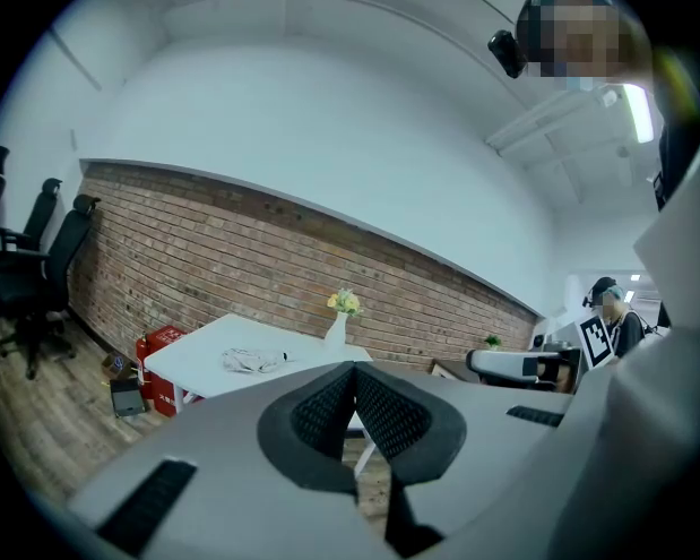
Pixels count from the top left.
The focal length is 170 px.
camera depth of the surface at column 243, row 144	652 mm
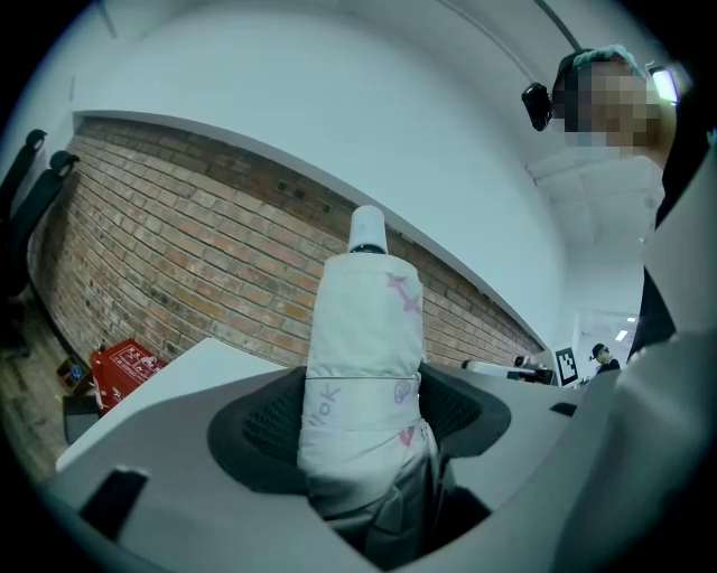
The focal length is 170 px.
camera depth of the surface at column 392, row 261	86 mm
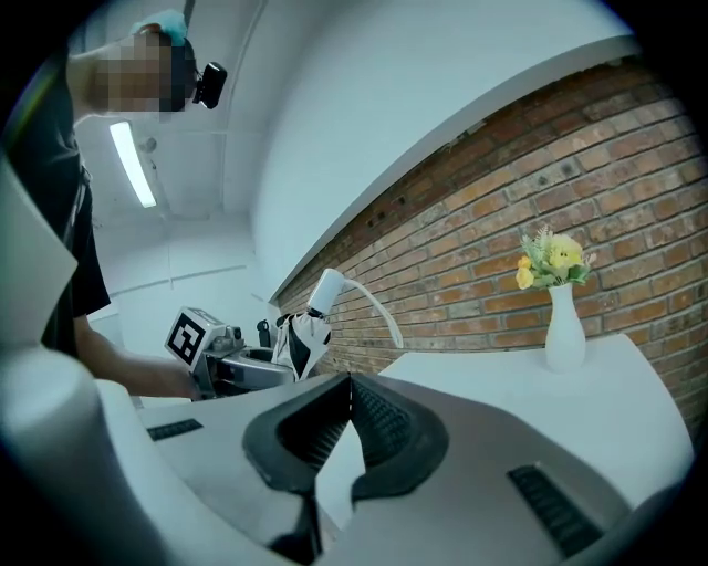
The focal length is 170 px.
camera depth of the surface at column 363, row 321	920 mm
